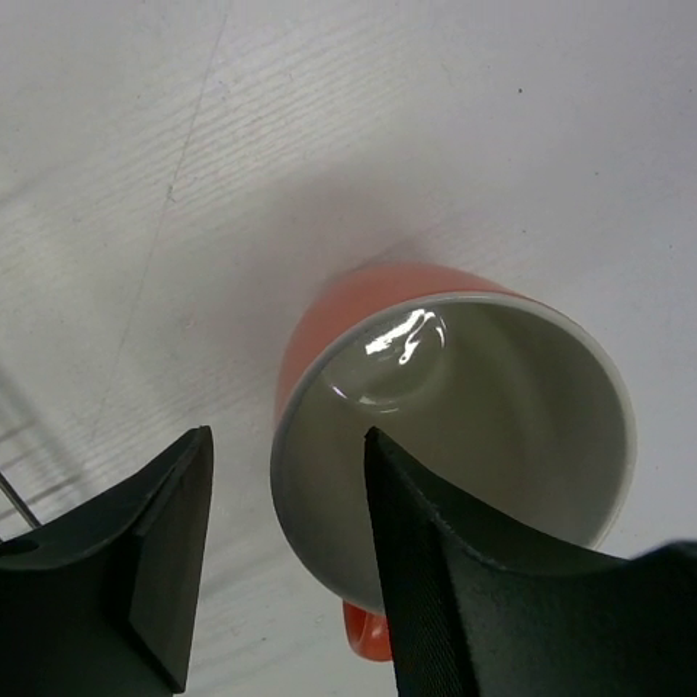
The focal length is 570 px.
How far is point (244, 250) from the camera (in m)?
0.207
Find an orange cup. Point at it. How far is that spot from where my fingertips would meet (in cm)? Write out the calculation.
Where the fingertips would meet: at (285, 426), depth ≈ 14.9 cm
Orange cup: at (490, 385), depth ≈ 17.7 cm
Forward = object depth − fingertip depth = 17.7 − 14.9 = 2.8 cm
Right of the fingertips ≈ 6.3 cm
Down from the fingertips ≈ -0.9 cm
Straight-line distance = √(forward² + right² + down²) = √(2.8² + 6.3² + (-0.9)²) = 7.0 cm
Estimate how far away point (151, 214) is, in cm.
20.3
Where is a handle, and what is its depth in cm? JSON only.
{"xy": [368, 630], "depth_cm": 16.3}
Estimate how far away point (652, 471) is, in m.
0.236
